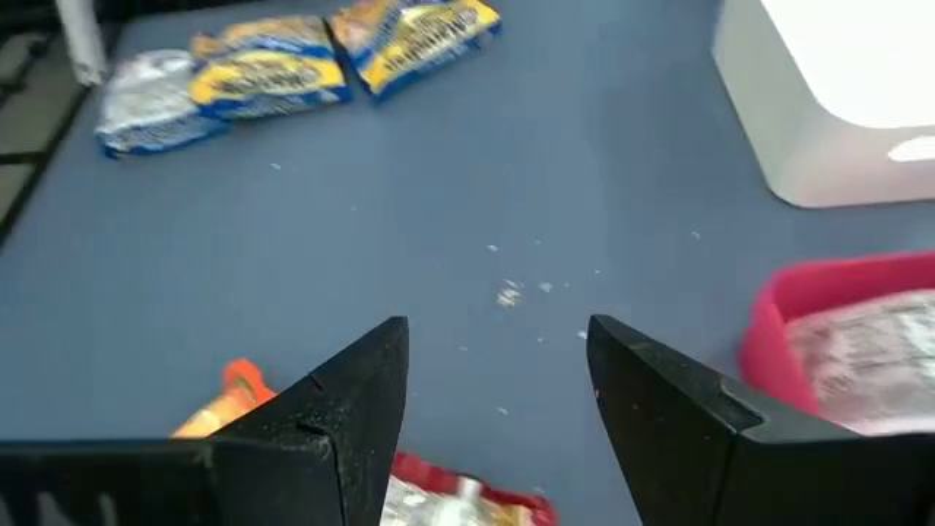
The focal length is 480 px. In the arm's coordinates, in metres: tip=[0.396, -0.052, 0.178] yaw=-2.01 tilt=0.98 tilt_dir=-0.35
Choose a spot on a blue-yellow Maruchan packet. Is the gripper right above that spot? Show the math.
Blue-yellow Maruchan packet: at (401, 37)
Spot straight below the gripper: (533, 489)
Error right in the image ≈ -0.081 m
Error up in the image ≈ 0.344 m
Image right, in the arm's axes = (cos(yaw), sin(yaw)) = (cos(-2.01), sin(-2.01)) = (-0.425, -0.905)
Image up, in the arm's axes = (-sin(yaw), cos(yaw)) = (0.905, -0.425)
Move = error right · image right + error up · image up = -0.081 · (-0.425, -0.905) + 0.344 · (0.905, -0.425) = (0.346, -0.073) m
Target = tip + move = (0.396, -0.052) + (0.346, -0.073) = (0.742, -0.125) m
Distance to move = √(0.346² + (-0.073)²) = 0.354 m
Lined up (within 0.02 m)? 0.354 ≥ 0.02, so no
